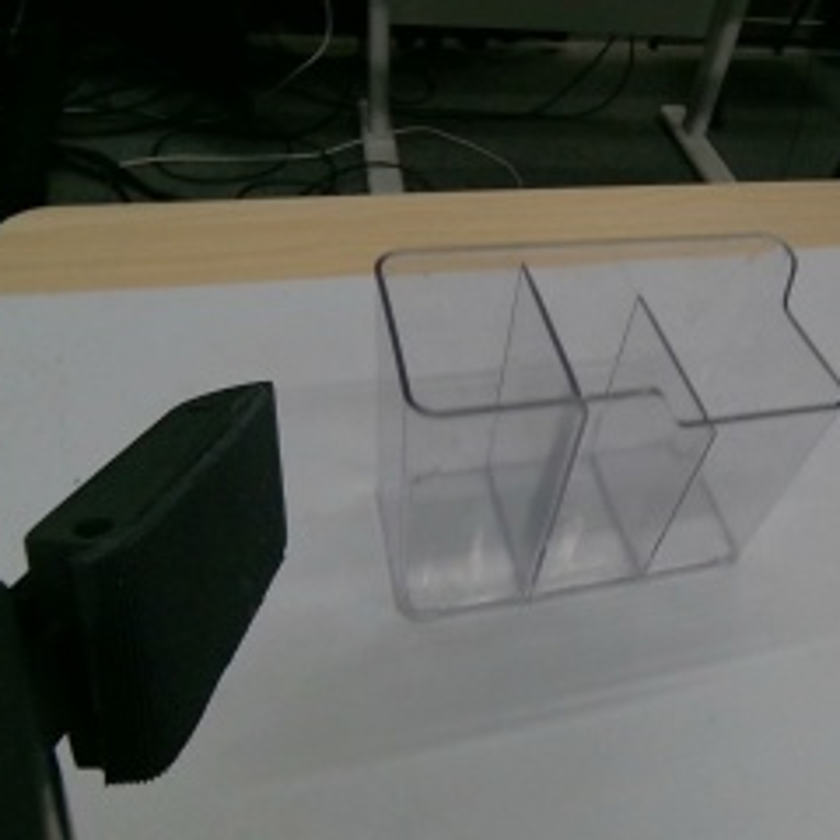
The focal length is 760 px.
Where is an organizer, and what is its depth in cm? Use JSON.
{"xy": [523, 411], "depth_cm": 17.6}
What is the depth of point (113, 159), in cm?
137.7
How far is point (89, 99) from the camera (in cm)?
150.7
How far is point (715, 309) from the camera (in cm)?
25.4
